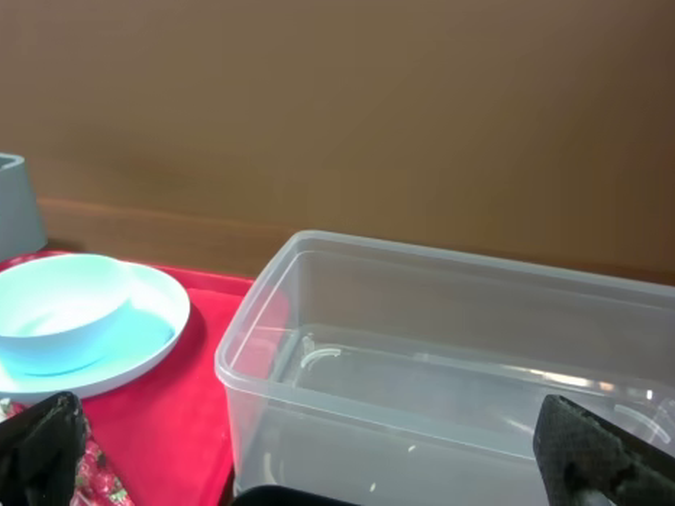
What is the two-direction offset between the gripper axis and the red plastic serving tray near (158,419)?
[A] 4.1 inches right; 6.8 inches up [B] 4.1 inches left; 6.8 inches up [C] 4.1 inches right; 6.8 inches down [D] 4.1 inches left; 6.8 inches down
[D] 4.1 inches left; 6.8 inches down
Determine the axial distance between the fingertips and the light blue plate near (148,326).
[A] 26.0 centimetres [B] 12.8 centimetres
[A] 26.0 centimetres
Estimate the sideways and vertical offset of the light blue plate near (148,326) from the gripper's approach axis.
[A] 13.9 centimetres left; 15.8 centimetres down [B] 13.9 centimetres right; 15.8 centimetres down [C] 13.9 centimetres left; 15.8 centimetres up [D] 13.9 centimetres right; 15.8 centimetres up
[A] 13.9 centimetres left; 15.8 centimetres down
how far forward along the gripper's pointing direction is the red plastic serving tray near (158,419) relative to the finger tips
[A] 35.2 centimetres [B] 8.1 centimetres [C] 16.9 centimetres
[C] 16.9 centimetres
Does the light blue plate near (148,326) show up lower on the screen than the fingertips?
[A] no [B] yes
[A] no
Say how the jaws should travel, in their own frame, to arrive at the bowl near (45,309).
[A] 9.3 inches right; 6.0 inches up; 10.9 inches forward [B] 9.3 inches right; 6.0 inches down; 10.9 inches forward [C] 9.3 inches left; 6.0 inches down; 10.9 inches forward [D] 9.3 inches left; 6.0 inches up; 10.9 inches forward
[C] 9.3 inches left; 6.0 inches down; 10.9 inches forward
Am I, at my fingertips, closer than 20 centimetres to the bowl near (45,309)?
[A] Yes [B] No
[B] No
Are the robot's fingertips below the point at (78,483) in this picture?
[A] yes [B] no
[B] no
